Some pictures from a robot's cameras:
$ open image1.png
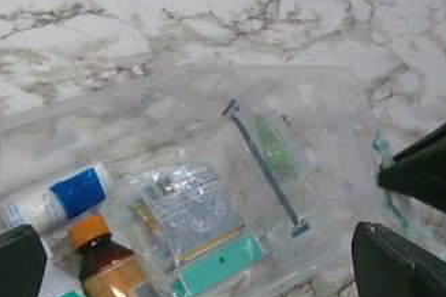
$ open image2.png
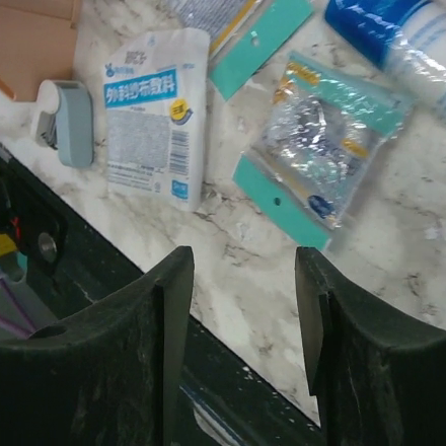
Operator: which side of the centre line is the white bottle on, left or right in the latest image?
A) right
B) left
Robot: A
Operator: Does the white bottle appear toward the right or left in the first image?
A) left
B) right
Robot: A
